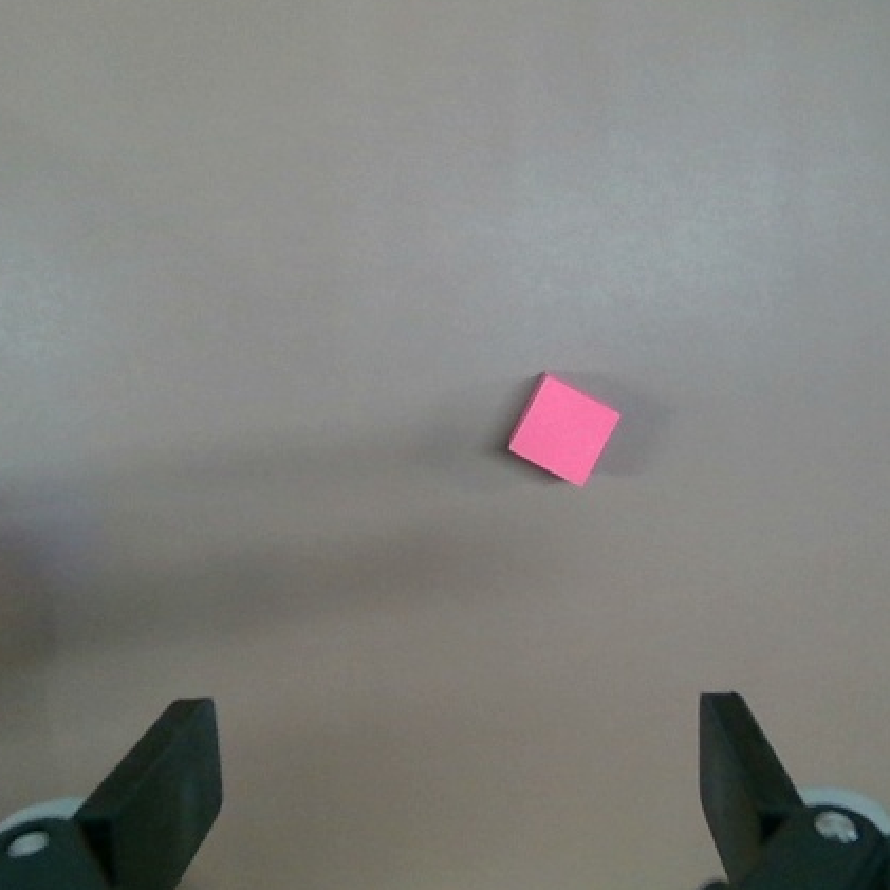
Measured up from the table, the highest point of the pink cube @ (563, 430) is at 2 inches.
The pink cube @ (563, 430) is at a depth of 23 inches.
